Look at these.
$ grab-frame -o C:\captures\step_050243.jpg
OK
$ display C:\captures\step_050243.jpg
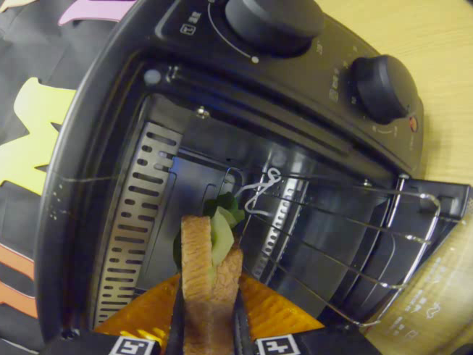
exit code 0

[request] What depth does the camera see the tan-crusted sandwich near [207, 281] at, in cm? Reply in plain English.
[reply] Looks like 10.8 cm.
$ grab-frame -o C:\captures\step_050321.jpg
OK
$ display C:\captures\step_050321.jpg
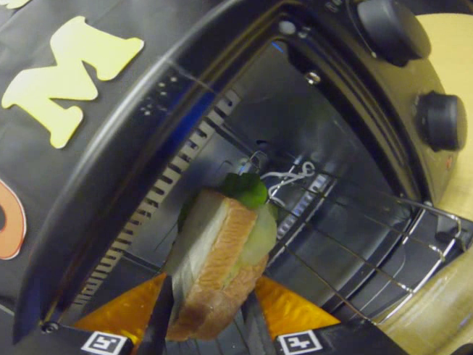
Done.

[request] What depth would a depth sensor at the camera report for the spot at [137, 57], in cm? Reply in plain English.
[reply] Estimated at 45.2 cm.
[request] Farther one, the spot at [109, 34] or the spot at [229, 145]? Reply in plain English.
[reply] The spot at [109, 34] is further.
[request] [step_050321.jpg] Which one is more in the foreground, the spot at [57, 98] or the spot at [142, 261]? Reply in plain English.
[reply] The closer one is the spot at [142, 261].
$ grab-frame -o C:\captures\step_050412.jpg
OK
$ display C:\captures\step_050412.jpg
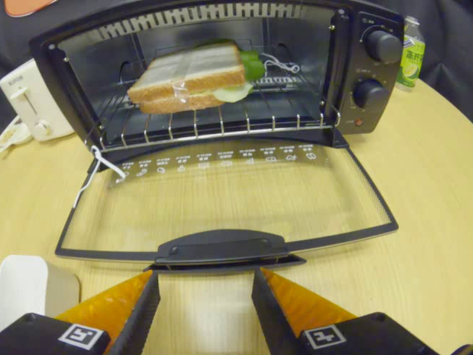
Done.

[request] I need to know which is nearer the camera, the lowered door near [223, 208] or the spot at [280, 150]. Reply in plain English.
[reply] The lowered door near [223, 208] sits closer.
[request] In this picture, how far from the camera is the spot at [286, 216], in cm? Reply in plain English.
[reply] 19.3 cm from the camera.
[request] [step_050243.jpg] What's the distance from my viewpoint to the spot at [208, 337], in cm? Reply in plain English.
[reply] Roughly 9.3 cm.
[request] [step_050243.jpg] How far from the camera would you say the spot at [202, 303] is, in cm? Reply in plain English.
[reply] Around 10.2 cm.
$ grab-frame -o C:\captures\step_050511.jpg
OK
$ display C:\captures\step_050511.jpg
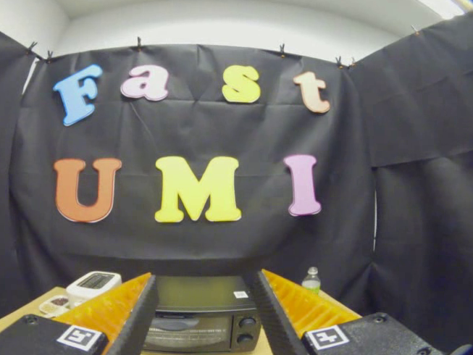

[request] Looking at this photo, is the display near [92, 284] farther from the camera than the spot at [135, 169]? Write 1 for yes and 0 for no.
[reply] 0
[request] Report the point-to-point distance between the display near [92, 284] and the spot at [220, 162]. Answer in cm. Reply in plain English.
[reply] Around 75.5 cm.
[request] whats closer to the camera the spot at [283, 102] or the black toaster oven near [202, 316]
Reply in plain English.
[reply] The black toaster oven near [202, 316], I think.
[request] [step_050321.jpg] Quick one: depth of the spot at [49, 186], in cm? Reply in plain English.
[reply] Looks like 43.8 cm.
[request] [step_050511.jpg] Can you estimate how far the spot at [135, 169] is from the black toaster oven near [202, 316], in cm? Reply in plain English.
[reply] Somewhere around 75.5 cm.
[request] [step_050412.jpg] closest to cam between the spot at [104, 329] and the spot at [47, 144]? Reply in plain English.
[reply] The spot at [104, 329] is the nearer one.
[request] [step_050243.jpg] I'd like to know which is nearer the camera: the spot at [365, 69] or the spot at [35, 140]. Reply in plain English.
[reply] The spot at [365, 69], by the look of it.
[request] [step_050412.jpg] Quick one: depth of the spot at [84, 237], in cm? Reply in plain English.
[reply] 17.1 cm, roughly.
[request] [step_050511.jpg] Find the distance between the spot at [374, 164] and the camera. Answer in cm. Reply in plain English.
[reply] Roughly 114.2 cm from the viewpoint.
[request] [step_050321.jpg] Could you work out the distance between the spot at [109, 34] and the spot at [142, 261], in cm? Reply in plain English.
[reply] The distance is about 60.1 cm.
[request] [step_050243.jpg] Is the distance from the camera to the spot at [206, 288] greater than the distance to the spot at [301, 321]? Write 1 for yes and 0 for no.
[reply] 1
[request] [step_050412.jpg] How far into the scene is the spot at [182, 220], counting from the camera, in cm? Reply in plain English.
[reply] Approximately 18.8 cm.
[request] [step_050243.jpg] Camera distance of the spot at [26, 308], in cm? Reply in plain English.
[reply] About 39.8 cm from the camera.
